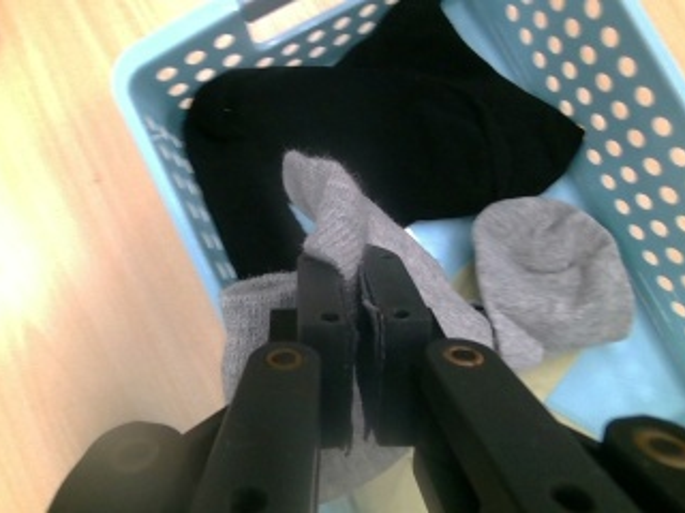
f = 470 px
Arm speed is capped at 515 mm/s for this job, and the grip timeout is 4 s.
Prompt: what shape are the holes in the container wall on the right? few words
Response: small and round

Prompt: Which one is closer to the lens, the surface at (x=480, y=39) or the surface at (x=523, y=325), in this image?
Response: the surface at (x=523, y=325)

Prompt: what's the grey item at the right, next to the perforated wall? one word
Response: sock

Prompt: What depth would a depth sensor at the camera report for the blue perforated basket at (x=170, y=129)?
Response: 0.224 meters

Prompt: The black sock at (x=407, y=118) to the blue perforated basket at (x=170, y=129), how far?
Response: 0.127 meters

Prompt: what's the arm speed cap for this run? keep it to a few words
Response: 515 mm/s

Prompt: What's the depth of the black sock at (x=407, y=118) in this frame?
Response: 0.260 meters

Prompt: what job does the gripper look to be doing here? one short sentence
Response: It is picking up or placing a sock at a laundry basket.

